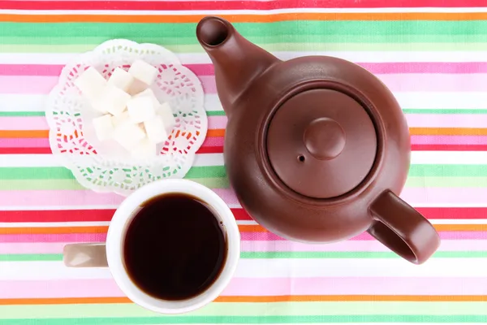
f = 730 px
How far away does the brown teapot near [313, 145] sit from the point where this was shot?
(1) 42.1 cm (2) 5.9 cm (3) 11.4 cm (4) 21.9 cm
(1)
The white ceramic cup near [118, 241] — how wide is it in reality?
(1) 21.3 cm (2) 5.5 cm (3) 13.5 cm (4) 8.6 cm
(4)
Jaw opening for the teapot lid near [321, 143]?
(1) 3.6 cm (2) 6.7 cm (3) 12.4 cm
(2)
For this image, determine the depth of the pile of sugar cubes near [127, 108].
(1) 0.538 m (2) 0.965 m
(1)
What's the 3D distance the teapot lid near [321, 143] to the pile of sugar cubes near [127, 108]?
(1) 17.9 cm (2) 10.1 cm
(1)
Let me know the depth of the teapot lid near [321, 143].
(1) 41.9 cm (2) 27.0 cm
(1)
